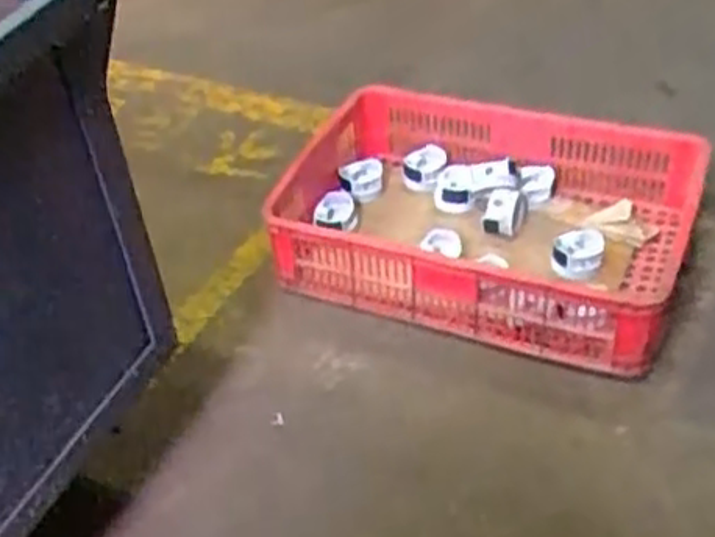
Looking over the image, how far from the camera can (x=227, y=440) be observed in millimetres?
1310

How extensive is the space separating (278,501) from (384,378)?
0.249 m

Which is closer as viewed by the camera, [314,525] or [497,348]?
[314,525]

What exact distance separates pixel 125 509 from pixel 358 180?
69.3cm

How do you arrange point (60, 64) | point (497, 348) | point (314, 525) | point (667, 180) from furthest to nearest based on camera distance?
point (667, 180) > point (497, 348) > point (314, 525) > point (60, 64)

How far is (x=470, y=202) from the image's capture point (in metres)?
1.606

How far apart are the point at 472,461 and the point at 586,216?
556 millimetres

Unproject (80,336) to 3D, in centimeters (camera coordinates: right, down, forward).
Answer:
(-29.9, 7.3, 99.8)

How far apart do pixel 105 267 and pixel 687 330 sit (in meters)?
0.850

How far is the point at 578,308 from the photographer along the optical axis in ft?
4.361

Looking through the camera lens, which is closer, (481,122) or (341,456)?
(341,456)

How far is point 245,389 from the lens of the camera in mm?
1375

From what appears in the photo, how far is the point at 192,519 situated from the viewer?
1237 mm

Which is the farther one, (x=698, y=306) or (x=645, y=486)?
(x=698, y=306)

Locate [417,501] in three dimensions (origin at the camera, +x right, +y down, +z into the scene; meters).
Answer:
(0.076, 0.296, 1.188)

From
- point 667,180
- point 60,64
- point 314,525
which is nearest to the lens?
point 60,64

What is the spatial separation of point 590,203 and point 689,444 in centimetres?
51.6

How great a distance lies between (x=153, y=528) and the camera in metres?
1.230

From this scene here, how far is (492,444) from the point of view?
1.306 meters

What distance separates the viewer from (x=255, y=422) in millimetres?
1328

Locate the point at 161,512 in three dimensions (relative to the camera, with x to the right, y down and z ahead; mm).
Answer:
(-264, 329, 1244)

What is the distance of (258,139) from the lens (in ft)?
5.781

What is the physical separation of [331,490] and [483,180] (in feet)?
2.022
